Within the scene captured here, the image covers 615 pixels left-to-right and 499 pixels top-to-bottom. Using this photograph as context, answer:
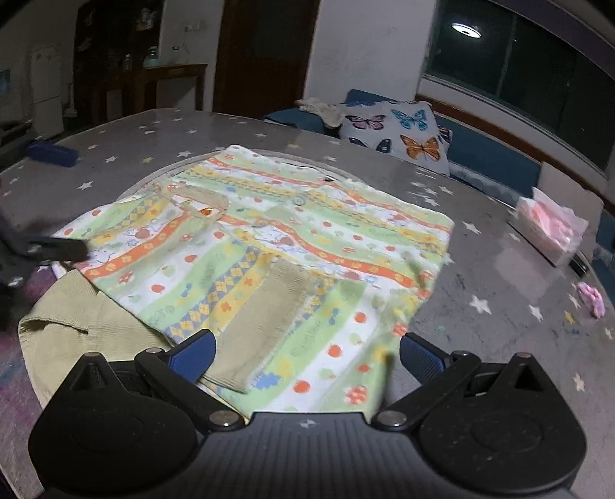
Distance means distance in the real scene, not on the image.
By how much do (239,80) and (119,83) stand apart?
3.376ft

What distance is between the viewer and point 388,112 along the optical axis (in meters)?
1.38

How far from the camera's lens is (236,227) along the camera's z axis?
0.815 ft

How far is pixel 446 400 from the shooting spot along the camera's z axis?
6.4 centimetres

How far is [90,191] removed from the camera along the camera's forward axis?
0.27 metres

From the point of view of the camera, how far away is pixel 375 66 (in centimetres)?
152.6

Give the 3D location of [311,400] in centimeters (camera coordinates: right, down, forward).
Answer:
(0.2, 6.9, 13.5)

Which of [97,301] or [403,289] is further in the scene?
[403,289]

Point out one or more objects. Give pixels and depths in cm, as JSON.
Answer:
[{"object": "olive-beige garment", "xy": [77, 318], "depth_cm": 12.8}, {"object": "star-patterned table", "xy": [481, 276], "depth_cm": 25.8}, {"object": "pink tissue pack", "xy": [550, 230], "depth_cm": 31.9}]

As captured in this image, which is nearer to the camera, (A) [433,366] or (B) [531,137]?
(A) [433,366]

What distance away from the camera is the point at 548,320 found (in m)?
0.22

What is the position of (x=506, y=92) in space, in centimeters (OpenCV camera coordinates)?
(170.2, -149.2, 165.6)

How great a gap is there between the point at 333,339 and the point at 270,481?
132 mm

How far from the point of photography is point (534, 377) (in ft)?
0.20

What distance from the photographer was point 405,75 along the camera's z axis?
1494 millimetres

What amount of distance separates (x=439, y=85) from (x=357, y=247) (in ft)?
7.39

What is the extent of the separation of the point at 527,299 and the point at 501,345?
0.10 m

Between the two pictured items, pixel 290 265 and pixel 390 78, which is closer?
pixel 290 265
